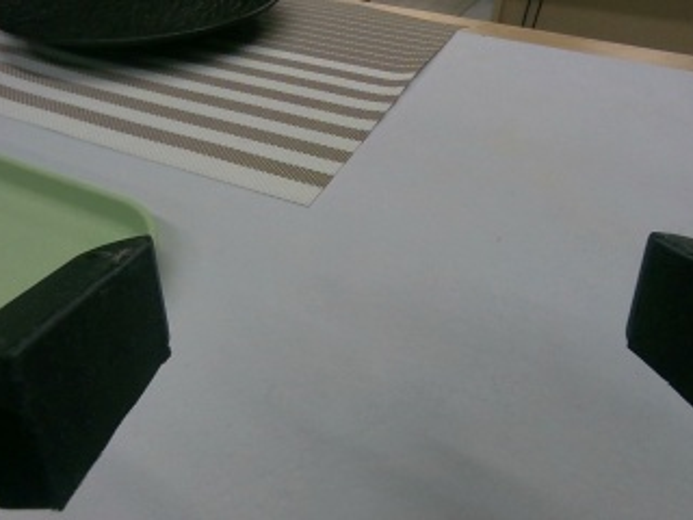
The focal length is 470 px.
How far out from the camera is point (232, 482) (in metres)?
0.126

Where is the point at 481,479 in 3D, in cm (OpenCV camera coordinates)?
(3.6, 5.9, 12.5)

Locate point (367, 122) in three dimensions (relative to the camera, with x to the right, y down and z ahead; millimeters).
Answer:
(12, -77, 262)

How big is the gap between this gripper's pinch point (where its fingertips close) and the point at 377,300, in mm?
60

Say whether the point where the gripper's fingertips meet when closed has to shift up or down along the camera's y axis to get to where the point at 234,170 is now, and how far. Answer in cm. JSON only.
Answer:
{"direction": "up", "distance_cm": 5.0}

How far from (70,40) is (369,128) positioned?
19.4 centimetres

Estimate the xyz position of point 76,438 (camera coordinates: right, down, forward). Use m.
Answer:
(-0.036, 0.024, 0.065)

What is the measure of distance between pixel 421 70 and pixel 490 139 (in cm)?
9.5

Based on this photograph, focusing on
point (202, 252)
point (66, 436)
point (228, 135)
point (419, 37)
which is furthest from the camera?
point (419, 37)

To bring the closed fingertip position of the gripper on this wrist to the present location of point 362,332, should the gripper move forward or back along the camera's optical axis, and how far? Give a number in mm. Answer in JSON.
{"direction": "forward", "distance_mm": 49}

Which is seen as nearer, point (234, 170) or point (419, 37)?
point (234, 170)

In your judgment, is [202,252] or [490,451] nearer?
[490,451]

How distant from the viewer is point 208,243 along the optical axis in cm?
19.3

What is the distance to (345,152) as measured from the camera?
0.240 metres

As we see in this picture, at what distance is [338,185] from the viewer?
0.222 m

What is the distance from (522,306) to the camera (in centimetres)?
16.8

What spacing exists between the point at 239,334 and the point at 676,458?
13.6 centimetres

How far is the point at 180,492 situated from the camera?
125mm

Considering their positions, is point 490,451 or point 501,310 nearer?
point 490,451

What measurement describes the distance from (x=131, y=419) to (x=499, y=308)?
125mm

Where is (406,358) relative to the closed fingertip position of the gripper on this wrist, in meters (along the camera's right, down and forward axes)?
(0.007, 0.026, 0.041)

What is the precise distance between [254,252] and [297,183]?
0.048m

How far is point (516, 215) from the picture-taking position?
0.204 m

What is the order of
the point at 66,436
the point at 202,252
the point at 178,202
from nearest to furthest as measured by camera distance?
the point at 66,436, the point at 202,252, the point at 178,202

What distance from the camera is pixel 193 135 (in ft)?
0.827

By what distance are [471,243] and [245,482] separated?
12.1 cm

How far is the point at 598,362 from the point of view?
0.150m
